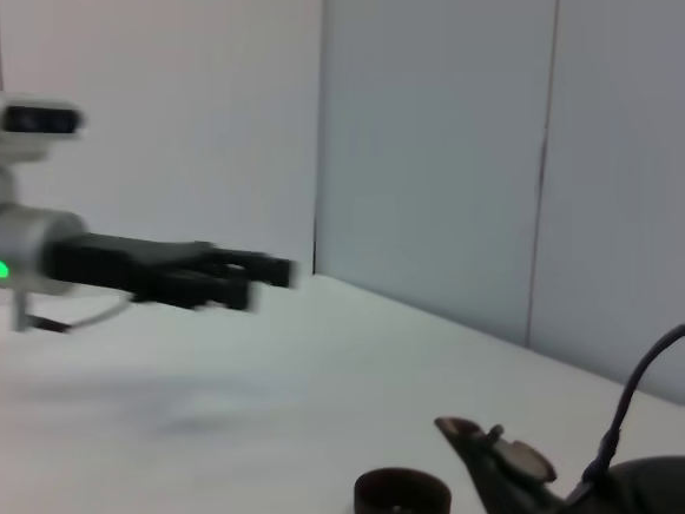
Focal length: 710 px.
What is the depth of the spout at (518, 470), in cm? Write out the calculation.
True size ≈ 2.9 cm
Opposite edges: (478, 493), (542, 457)
Size in the image = √((542 − 478)² + (493 − 457)²) = 73 px
Depth = focal length × true size ÷ size in the image = 710 × 2.9 ÷ 73 = 28.2 cm
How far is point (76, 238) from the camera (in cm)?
49.3
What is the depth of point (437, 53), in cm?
78.3
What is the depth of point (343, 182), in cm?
95.9
